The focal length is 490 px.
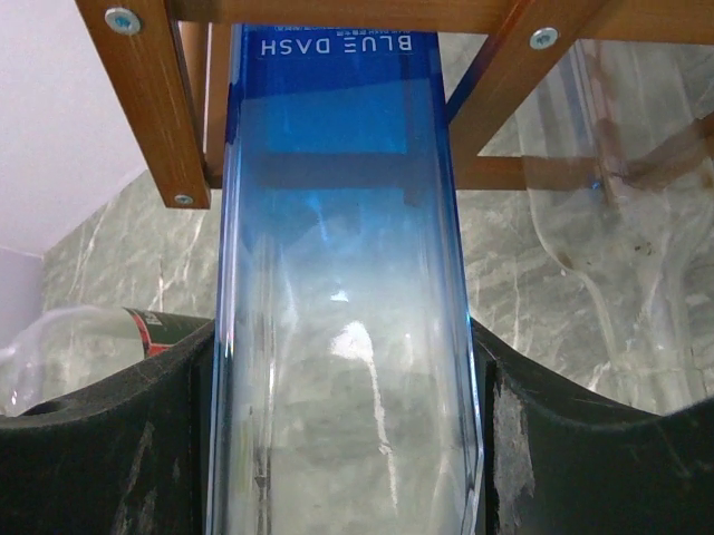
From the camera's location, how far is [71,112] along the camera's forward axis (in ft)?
1.578

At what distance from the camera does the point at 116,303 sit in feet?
1.790

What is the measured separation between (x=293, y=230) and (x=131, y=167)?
528mm

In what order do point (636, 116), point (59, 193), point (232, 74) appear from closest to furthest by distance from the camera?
point (232, 74) < point (636, 116) < point (59, 193)

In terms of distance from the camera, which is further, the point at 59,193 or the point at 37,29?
the point at 59,193

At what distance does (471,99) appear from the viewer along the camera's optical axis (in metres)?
0.151

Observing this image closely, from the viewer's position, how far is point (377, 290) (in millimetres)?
111

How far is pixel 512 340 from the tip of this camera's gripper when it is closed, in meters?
0.150

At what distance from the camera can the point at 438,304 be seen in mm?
111

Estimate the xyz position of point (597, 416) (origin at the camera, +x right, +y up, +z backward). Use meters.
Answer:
(0.035, -0.022, -0.069)

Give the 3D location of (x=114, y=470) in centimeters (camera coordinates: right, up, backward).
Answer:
(-3.5, -2.9, -7.1)

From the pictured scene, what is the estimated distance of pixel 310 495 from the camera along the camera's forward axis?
98 mm

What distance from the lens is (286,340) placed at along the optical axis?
10.7 centimetres

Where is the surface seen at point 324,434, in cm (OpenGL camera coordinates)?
(-0.7, -3.5, -10.2)

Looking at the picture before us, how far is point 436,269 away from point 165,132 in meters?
0.105

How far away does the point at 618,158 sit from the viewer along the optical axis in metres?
0.169

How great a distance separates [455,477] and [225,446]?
0.048 m

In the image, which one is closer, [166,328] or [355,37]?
[355,37]

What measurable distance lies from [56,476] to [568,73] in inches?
7.67

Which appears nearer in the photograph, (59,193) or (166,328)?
(166,328)

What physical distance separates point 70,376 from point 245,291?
21.5 centimetres

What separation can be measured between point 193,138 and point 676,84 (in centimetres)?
18.1

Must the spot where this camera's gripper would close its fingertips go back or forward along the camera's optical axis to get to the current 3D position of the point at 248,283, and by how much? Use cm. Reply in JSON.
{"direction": "back", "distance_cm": 3.8}

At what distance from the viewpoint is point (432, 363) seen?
107mm

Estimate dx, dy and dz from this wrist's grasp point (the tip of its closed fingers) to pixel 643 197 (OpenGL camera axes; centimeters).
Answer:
(10.2, 4.3, -1.8)

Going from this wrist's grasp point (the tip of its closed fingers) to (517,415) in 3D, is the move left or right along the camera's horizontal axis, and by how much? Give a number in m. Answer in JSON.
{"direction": "right", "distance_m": 0.028}

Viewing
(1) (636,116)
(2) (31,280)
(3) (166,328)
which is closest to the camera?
(1) (636,116)
